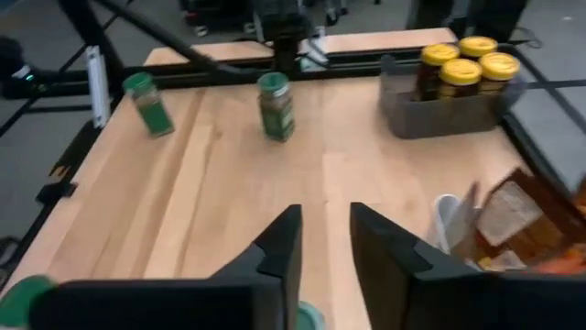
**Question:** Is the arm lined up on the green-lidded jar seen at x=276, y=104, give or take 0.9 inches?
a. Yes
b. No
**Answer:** b.

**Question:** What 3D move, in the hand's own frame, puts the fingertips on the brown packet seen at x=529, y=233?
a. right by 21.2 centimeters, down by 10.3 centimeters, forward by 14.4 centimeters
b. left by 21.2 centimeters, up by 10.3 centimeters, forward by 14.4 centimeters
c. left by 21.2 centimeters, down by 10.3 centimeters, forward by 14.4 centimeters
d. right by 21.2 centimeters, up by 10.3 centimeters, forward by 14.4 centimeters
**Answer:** a.

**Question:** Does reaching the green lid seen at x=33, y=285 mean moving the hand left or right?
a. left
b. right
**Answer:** a.

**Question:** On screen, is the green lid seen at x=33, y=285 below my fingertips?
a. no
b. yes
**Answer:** b.

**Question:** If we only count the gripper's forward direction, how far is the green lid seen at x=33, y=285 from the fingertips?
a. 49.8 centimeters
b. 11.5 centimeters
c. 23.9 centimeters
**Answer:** b.

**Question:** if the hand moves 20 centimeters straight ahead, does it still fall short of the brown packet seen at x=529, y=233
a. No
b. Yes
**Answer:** a.

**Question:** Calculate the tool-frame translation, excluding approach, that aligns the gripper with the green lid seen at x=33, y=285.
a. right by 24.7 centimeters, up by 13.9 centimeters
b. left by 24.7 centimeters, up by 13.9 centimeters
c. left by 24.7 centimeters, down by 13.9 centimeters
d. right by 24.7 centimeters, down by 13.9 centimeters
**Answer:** c.

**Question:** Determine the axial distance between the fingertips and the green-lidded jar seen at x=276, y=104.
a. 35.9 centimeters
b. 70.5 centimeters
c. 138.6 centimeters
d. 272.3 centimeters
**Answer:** a.

